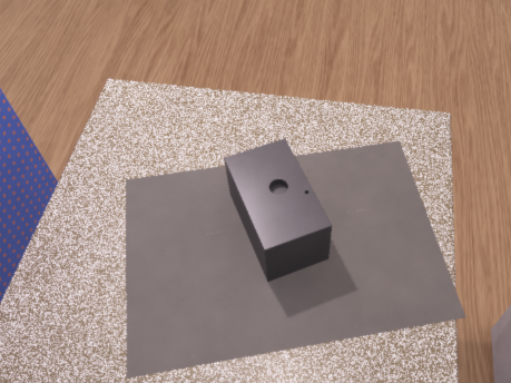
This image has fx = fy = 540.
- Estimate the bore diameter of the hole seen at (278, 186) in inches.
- 0.9 in
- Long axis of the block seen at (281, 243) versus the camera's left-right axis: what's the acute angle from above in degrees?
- 70 degrees
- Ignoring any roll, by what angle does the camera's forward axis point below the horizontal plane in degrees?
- 55 degrees
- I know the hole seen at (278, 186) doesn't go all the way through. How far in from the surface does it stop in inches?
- 0.4 in
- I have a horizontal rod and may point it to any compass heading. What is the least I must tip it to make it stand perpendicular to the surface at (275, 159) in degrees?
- 90 degrees
